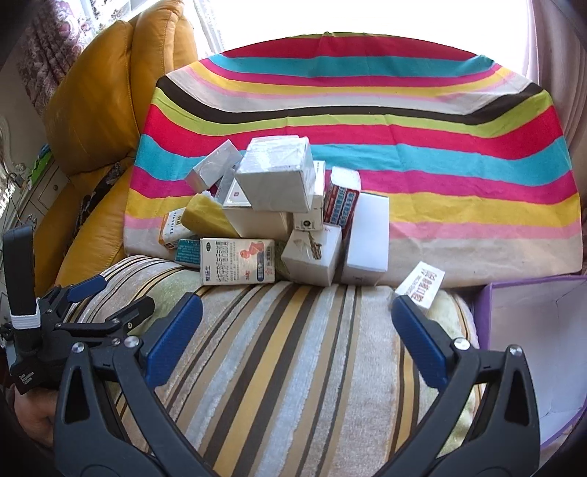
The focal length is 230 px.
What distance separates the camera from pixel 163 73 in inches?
14.25

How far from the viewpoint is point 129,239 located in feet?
1.02

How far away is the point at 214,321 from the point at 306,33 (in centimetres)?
70.3

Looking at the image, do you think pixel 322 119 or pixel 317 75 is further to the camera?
pixel 317 75

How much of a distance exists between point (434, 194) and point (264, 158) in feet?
0.76

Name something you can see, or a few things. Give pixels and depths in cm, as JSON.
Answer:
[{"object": "rainbow-striped cloth", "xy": [440, 154], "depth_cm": 29.7}]

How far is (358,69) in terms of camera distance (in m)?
0.48

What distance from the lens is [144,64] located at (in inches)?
12.88

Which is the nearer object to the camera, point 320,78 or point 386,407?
point 386,407

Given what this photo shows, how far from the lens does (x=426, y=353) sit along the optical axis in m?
0.07

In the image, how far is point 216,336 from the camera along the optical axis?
0.13 metres

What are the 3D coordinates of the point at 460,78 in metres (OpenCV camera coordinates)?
(0.446, -0.407, 0.387)

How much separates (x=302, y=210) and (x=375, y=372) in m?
0.12

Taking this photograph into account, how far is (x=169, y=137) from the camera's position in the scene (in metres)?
0.39

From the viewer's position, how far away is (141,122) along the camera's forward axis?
0.41 m

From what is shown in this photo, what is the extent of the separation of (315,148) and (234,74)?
16.00 inches

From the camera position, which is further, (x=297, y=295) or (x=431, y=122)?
(x=431, y=122)

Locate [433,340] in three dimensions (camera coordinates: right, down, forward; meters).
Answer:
(0.052, 0.043, 0.067)
